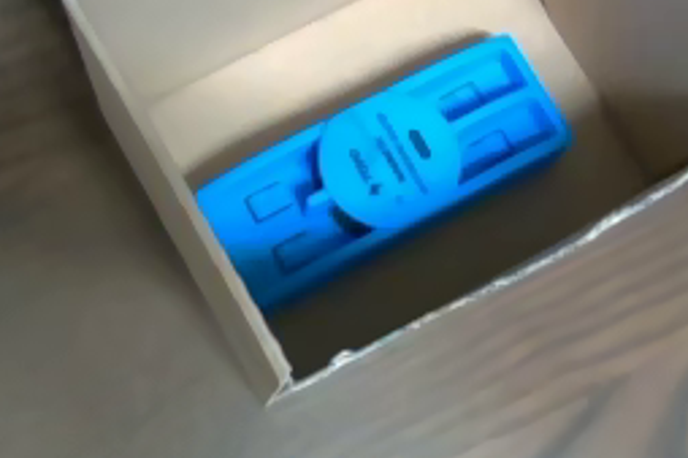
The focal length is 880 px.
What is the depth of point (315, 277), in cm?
33.5
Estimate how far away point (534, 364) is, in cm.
35.1
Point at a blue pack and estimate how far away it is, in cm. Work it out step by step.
Location: (461, 128)
Opposite edges: (352, 108), (414, 225)
Span in pixels = √((414 − 352)² + (225 − 108)²) = 132 px
Real span ≈ 5.1 cm
Distance from the camera = focal length × real span ÷ span in pixels = 880 × 5.1 ÷ 132 = 34.0 cm
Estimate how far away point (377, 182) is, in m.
0.33
